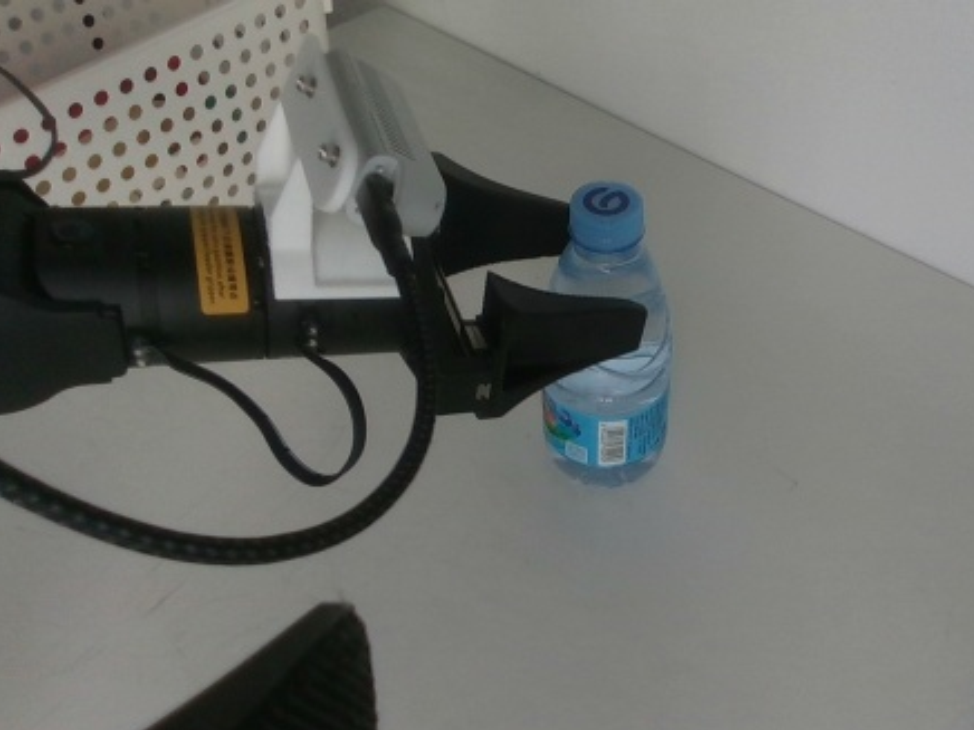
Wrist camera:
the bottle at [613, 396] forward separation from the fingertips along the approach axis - 34 cm.
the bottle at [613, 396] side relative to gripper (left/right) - Left.
